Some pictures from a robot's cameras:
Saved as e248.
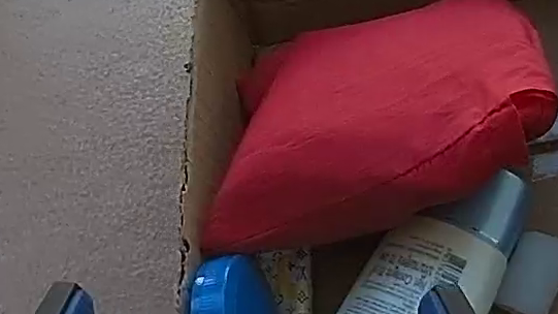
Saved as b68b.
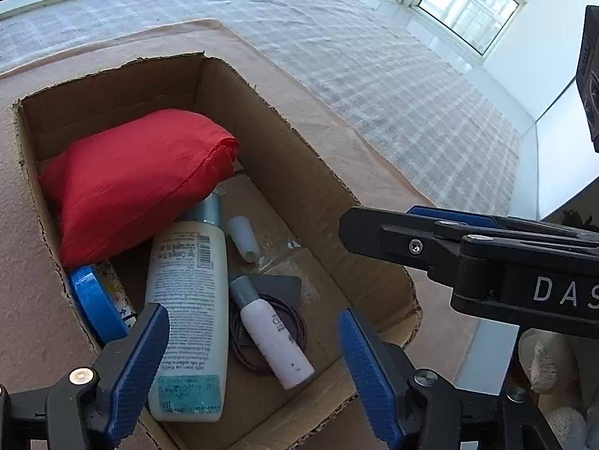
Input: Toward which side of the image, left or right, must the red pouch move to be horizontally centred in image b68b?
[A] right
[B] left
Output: [A] right
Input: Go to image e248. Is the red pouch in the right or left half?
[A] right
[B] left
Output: [A] right
